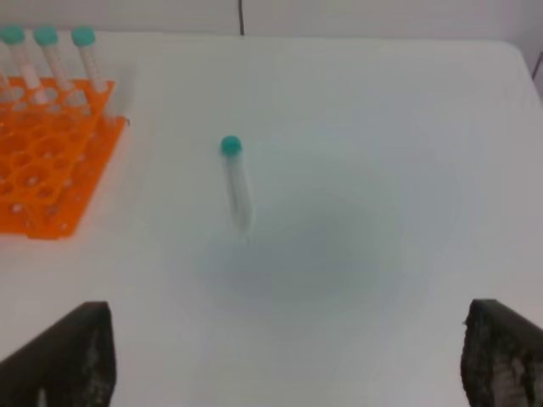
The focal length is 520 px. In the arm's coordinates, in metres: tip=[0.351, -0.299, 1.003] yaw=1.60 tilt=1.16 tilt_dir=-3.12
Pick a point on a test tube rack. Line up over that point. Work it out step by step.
Test tube rack: pixel (42, 170)
Where the gripper would land: below the picture
Gap right in the picture ≈ -0.190 m
Gap up in the picture ≈ 0.281 m
Picture right, in the arm's axes = (cos(yaw), sin(yaw)) = (cos(1.60), sin(1.60)) = (-0.029, 1.000)
Picture up, in the arm's axes = (-sin(yaw), cos(yaw)) = (-1.000, -0.029)
Move = gap right * picture right + gap up * picture up = -0.190 * (-0.029, 1.000) + 0.281 * (-1.000, -0.029) = (-0.275, -0.198) m
Goal = tip + move = (0.351, -0.299) + (-0.275, -0.198) = (0.076, -0.497) m
Length of the move = sqrt((-0.275)^2 + (-0.198)^2) = 0.339 m
Lined up before moving (within 0.02 m)? 0.339 >= 0.02, so no
